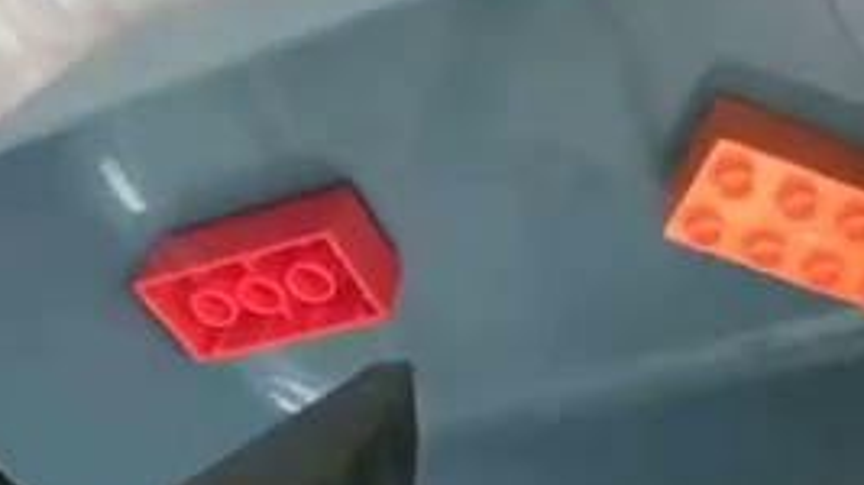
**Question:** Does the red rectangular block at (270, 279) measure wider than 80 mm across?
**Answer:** no

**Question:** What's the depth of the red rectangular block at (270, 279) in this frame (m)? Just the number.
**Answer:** 0.281

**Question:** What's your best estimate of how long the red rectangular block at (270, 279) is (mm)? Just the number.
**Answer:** 70

